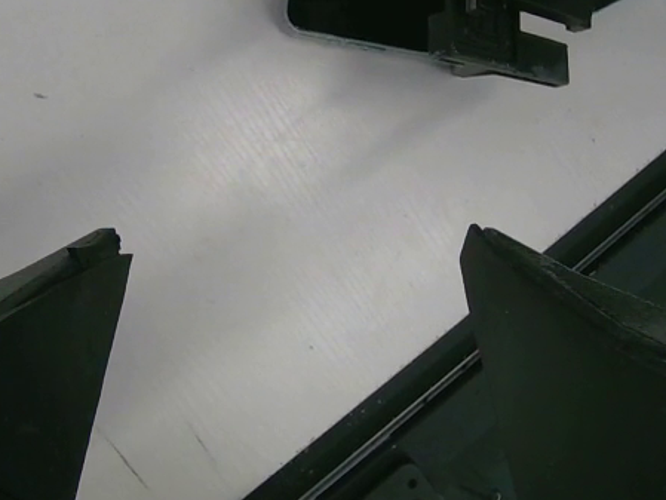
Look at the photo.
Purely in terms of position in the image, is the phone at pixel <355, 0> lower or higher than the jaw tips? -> higher
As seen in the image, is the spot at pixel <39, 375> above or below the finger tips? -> below
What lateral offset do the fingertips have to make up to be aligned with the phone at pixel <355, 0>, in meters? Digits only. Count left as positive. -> -0.033
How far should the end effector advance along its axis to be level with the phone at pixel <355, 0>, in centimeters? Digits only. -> 23.8
